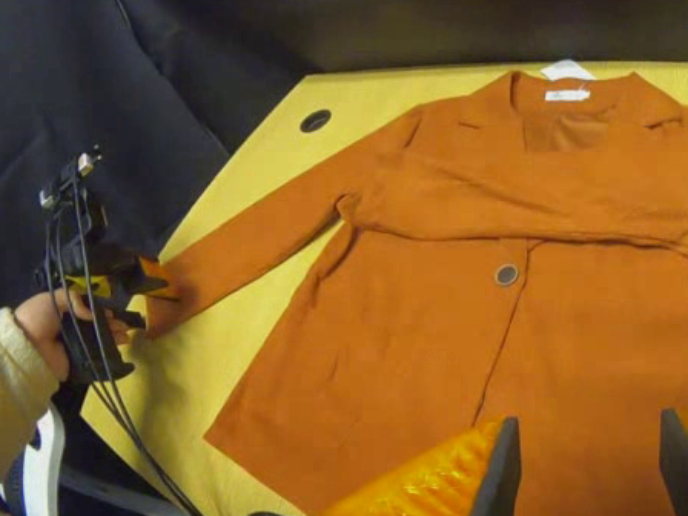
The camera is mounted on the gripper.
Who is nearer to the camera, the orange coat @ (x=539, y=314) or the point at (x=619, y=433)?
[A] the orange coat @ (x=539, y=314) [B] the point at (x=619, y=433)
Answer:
[B]
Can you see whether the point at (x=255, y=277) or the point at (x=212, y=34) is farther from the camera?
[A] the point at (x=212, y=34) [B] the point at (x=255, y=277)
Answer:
[A]
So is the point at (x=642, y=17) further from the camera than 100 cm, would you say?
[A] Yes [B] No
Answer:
[B]
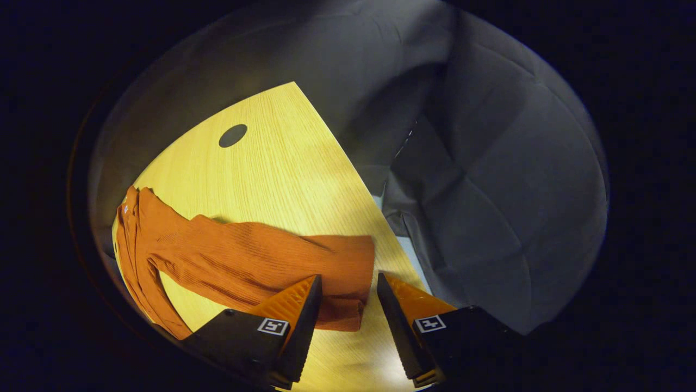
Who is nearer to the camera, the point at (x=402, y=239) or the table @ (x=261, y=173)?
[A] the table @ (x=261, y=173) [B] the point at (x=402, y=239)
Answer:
[A]
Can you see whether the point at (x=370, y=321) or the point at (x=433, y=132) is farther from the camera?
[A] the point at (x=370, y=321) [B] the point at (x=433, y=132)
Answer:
[B]
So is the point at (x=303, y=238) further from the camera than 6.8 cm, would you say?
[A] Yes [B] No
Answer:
[A]
